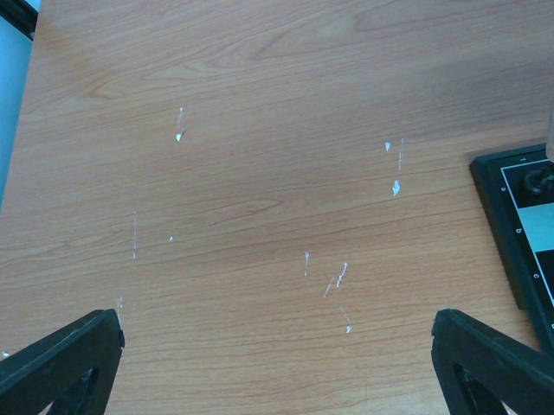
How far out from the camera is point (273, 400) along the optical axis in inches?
9.99

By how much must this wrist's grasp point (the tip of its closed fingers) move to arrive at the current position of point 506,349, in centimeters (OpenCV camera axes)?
(4.6, -0.6, -2.8)

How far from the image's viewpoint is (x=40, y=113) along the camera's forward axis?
1.356 ft

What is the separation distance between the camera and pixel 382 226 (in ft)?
0.90

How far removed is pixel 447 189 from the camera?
0.884 ft

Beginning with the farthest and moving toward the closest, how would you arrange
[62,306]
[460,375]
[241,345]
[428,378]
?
[62,306] → [241,345] → [428,378] → [460,375]

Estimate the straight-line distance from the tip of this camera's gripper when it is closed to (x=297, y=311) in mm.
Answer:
181

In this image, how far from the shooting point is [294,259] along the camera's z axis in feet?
0.93

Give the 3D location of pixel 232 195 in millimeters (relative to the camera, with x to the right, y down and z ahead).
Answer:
(-38, -12, 314)

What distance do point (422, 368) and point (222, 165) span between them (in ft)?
0.78

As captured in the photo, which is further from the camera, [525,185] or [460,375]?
[525,185]

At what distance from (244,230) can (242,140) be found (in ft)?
0.30

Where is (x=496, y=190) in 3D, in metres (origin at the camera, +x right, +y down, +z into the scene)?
(0.163, -0.014, 0.245)

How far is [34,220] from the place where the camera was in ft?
1.19

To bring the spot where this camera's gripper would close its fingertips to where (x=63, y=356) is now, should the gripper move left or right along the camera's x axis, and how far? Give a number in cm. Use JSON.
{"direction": "left", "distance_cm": 4.5}

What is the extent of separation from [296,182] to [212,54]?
185 mm

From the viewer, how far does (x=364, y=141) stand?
29.9cm

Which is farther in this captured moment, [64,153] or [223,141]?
[64,153]

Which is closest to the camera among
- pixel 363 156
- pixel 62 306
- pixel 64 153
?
pixel 363 156

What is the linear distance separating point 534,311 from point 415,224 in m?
0.09

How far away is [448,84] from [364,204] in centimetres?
13.3

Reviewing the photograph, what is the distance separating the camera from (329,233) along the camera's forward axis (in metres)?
0.28

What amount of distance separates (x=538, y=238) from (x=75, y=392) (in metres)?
0.27

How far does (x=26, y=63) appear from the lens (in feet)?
1.65

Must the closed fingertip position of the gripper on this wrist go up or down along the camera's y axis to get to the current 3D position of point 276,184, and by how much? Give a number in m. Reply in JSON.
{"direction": "up", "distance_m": 0.057}

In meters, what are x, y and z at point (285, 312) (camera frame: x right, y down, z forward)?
(0.009, 0.083, 0.271)
